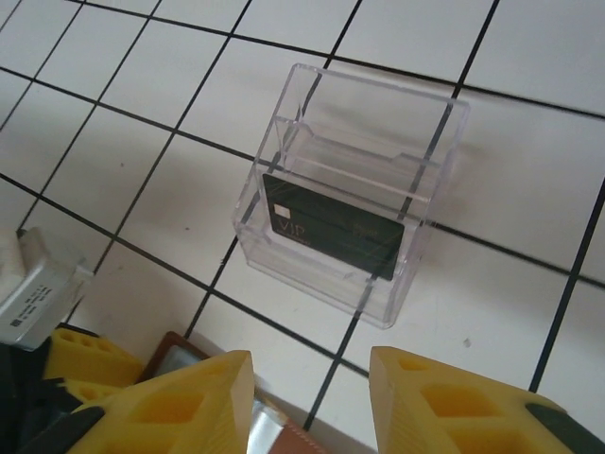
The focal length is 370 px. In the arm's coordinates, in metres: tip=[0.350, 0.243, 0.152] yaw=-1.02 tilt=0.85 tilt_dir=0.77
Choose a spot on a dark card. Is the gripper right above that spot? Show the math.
Dark card: pixel (362, 238)
Going straight down, the gripper lands at: (367, 369)
Gap right in the image ~ 0.007 m
Gap up in the image ~ 0.066 m
Image right, in the arm's axes = (cos(yaw), sin(yaw)) = (cos(-1.02), sin(-1.02)) = (0.523, -0.852)
Image up, in the arm's axes = (-sin(yaw), cos(yaw)) = (0.852, 0.523)
Move = gap right * image right + gap up * image up = 0.007 * (0.523, -0.852) + 0.066 * (0.852, 0.523) = (0.060, 0.029) m
Goal = tip + move = (0.350, 0.243) + (0.060, 0.029) = (0.410, 0.272) m
Length of the move = sqrt(0.060**2 + 0.029**2) = 0.067 m
Lined up (within 0.02 m)? 0.067 >= 0.02, so no
